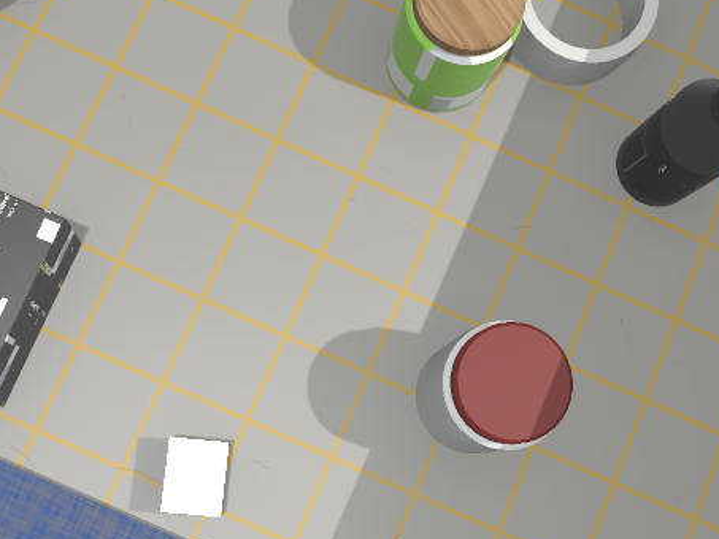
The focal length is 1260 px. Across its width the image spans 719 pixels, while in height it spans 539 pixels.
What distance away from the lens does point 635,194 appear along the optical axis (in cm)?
82.0

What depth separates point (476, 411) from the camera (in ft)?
2.180

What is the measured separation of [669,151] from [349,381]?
0.240 m

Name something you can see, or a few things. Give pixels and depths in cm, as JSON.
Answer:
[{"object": "bottle", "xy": [692, 138], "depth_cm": 71.6}, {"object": "jar", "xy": [494, 389], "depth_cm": 66.7}]

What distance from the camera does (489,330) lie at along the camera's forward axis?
2.205 feet

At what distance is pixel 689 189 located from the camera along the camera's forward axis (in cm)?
77.8

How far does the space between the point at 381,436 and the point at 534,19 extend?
0.915 ft

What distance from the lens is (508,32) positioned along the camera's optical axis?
2.328 ft

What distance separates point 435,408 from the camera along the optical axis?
0.719 meters

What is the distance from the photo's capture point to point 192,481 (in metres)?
0.738

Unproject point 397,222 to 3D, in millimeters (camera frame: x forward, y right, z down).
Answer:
(810, 25, -30)

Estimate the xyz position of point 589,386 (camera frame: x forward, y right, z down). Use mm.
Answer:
(805, 147, 74)

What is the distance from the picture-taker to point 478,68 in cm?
73.6
